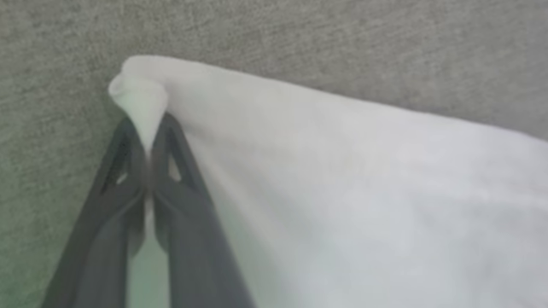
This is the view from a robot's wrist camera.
Please tell me the depth of the spot at (x=376, y=246) as seen from the camera. Give it in cm. Answer in a sentence.
Answer:
The depth is 11.4cm.
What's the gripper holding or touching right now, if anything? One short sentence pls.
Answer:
It's pinching the corner of a piece of white cloth.
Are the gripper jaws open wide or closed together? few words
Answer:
closed together at the tips
In terms of depth, which comes first from the camera: the spot at (x=300, y=72) or the spot at (x=83, y=26)? Tell me briefly.
Answer:
Going with the spot at (x=83, y=26).
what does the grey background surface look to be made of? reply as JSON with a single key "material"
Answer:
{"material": "woven fabric"}
